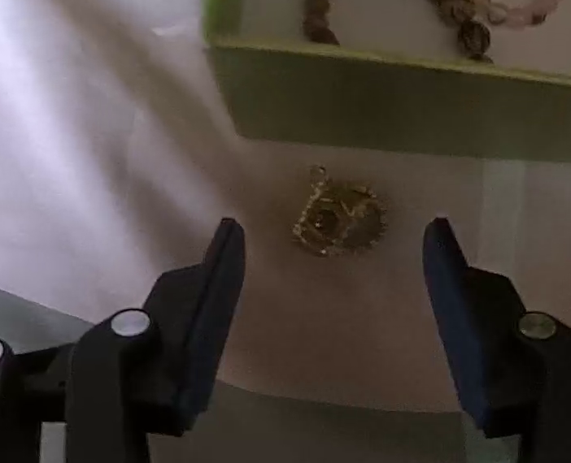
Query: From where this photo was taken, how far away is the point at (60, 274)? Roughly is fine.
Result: The point at (60, 274) sits about 147 mm away.
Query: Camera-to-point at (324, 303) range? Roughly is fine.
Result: Somewhere near 147 mm.
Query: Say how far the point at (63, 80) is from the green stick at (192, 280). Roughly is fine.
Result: This image doesn't seem to have a green stick in it.
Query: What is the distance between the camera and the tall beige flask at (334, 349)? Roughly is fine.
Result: This image doesn't seem to have a tall beige flask in it.
